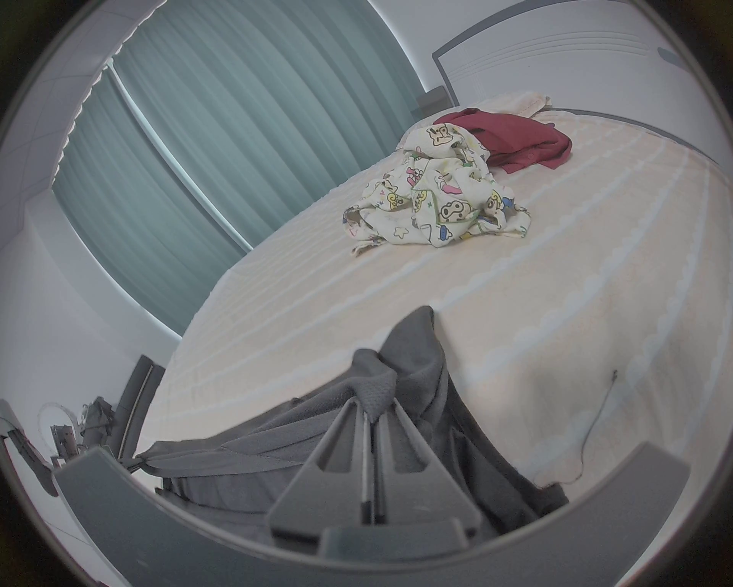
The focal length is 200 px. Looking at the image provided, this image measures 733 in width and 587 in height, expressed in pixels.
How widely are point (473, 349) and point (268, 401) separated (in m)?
0.247

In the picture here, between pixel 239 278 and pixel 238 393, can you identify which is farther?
pixel 239 278

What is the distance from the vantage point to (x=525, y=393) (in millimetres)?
107

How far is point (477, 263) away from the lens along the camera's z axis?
201mm

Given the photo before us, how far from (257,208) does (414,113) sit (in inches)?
54.53

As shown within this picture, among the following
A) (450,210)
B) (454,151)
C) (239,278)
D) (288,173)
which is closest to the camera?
(450,210)

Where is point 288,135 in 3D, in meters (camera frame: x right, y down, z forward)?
(-0.528, -1.060, 1.061)

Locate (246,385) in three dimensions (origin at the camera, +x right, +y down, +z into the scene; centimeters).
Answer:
(-19.1, 14.6, 26.8)

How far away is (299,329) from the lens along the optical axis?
0.959ft

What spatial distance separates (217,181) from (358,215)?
4.841ft

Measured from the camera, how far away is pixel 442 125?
0.249 metres

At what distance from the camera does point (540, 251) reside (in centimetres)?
16.4

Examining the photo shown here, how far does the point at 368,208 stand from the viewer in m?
0.338

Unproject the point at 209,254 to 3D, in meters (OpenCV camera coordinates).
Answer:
(-1.353, -0.335, 1.413)

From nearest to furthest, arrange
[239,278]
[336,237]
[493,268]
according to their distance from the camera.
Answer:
[493,268], [336,237], [239,278]

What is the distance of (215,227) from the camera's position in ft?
4.268

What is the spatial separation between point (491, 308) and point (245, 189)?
64.18 inches

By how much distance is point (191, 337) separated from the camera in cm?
69.7

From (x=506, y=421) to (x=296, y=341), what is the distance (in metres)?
0.263

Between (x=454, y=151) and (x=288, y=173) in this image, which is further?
(x=288, y=173)

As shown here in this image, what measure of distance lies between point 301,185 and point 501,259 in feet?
4.790

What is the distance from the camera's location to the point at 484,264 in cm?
19.5
